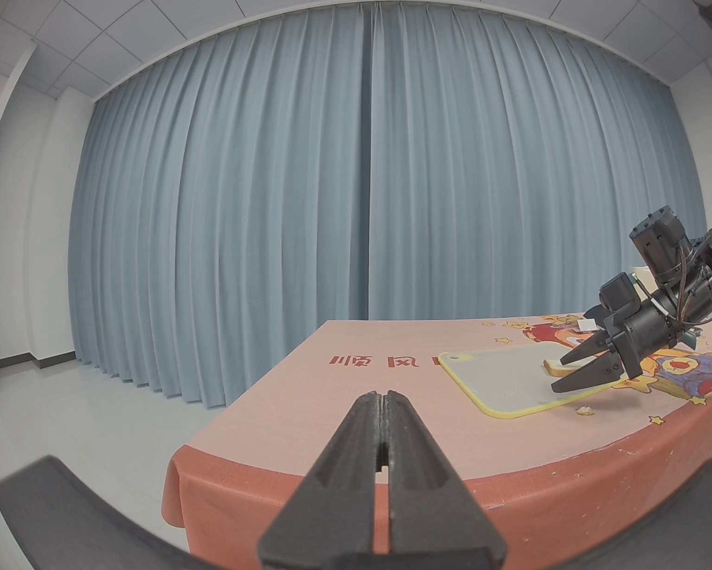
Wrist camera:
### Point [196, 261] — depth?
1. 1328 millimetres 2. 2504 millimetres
1

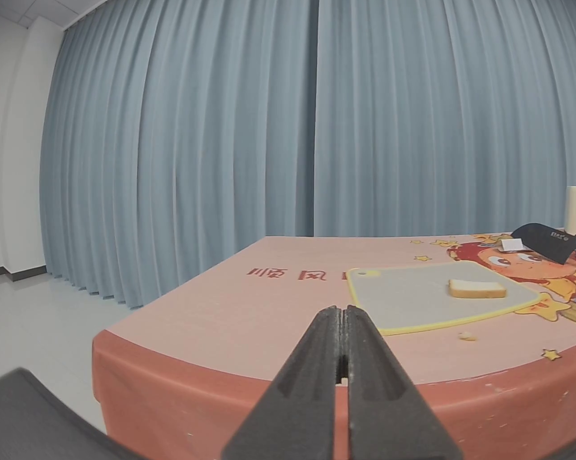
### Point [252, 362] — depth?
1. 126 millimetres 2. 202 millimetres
2

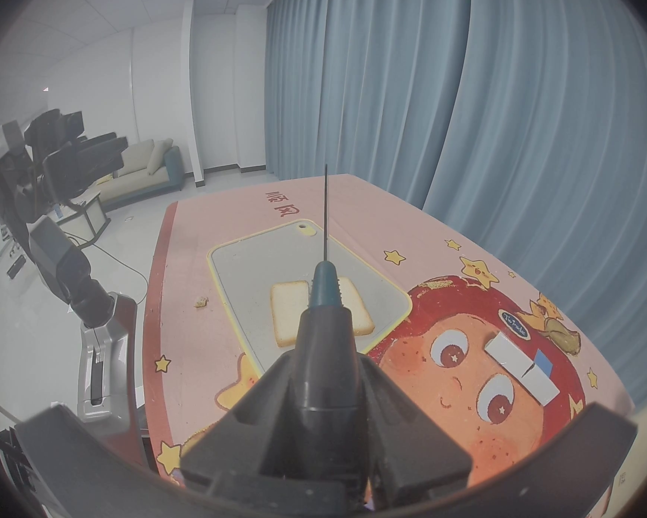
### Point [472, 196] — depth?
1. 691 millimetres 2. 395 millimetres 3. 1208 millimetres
1

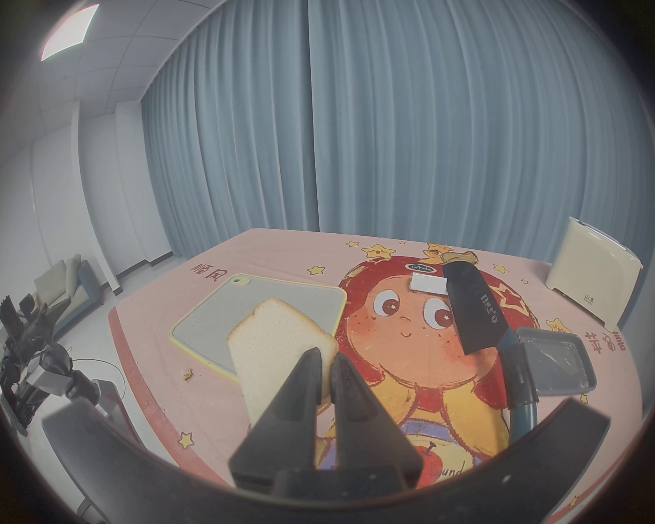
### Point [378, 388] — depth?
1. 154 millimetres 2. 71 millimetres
1

